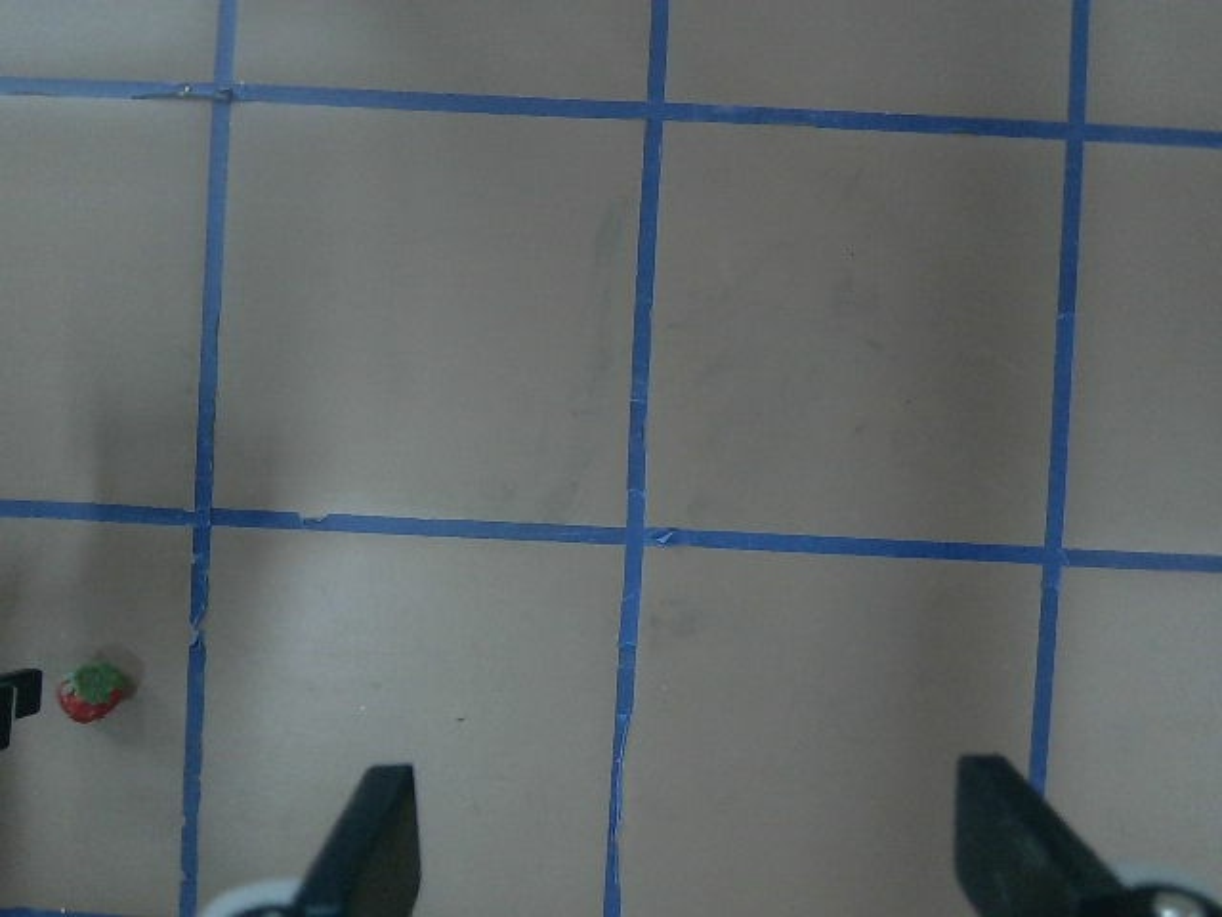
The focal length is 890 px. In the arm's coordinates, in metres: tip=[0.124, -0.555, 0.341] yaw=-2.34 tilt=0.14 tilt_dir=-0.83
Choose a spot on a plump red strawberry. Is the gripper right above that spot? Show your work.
Plump red strawberry: pixel (96, 688)
Going straight down, the gripper lands at: (638, 585)
Error right in the image ≈ -0.297 m
Error up in the image ≈ -0.048 m
Image right, in the arm's axes = (cos(yaw), sin(yaw)) = (cos(-2.34), sin(-2.34)) = (-0.696, -0.718)
Image up, in the arm's axes = (-sin(yaw), cos(yaw)) = (0.718, -0.696)
Move = error right · image right + error up · image up = -0.297 · (-0.696, -0.718) + (-0.048) · (0.718, -0.696) = (0.172, 0.247) m
Goal = tip + move = (0.124, -0.555) + (0.172, 0.247) = (0.296, -0.308) m
Distance to move = √(0.172² + 0.247²) = 0.301 m
Lined up (within 0.02 m)? 0.301 ≥ 0.02, so no
